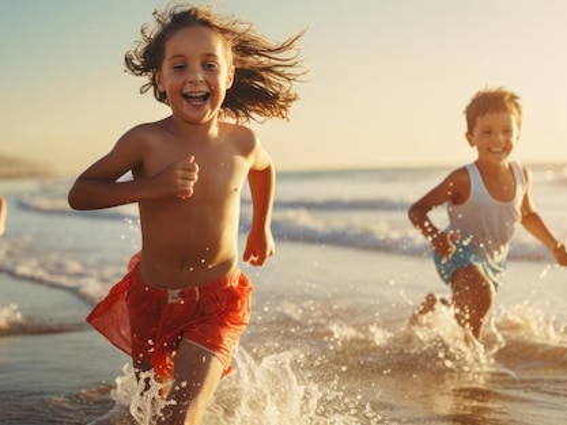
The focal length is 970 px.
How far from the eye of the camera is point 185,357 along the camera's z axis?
3.54 meters

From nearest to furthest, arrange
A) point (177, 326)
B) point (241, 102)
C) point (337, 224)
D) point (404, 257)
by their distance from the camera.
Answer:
point (177, 326) < point (241, 102) < point (404, 257) < point (337, 224)

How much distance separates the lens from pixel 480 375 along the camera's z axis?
542 centimetres

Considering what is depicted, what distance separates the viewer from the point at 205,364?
352 centimetres

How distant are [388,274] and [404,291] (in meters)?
1.15

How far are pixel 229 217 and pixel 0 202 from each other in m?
3.61

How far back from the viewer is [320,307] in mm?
7429

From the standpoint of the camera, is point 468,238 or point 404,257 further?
point 404,257

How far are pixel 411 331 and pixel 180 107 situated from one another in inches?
131

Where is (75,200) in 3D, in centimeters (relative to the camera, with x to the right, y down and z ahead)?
(-74, -4, 346)

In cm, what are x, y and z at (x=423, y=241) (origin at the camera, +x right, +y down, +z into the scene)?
(176, 36, 1240)

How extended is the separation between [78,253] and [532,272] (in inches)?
214

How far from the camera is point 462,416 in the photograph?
181 inches

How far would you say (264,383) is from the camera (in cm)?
496

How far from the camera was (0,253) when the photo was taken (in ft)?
39.5

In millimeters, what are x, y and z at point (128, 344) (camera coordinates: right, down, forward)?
(-637, 543, 3983)

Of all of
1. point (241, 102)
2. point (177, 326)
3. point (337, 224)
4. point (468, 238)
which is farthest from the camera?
point (337, 224)

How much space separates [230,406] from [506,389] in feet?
4.78

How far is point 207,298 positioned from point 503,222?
9.84 ft

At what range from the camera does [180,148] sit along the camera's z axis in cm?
368

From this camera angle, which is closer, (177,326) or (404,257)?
(177,326)

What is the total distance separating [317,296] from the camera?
311 inches

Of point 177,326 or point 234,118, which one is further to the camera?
point 234,118
